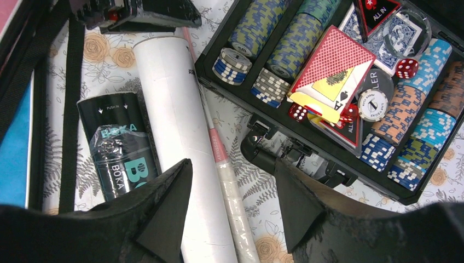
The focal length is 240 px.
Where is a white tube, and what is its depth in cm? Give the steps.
Pixel: (166, 68)
Edge pixels: (159, 158), (210, 146)
Apparent size = √((210 - 159)² + (158 - 146)²) = 52 px
True size ≈ 6.1 cm
Depth = focal length × true size / apparent size = 240 × 6.1 / 52 = 28.2 cm
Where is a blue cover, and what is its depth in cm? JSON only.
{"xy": [15, 143], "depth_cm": 27.9}
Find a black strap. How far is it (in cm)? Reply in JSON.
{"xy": [74, 54], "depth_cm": 30.3}
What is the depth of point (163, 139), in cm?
26.3
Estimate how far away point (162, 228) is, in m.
0.089
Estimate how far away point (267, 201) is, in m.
0.342
